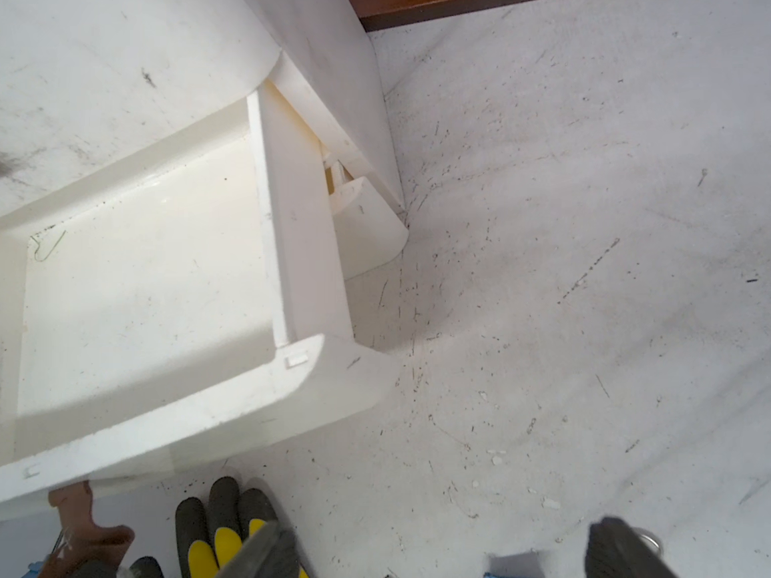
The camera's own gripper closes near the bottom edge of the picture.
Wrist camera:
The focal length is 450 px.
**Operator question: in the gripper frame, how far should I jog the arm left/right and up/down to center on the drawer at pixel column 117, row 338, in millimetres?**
194mm to the left, then 59mm down

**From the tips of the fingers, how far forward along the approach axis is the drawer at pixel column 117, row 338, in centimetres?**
~16.6cm

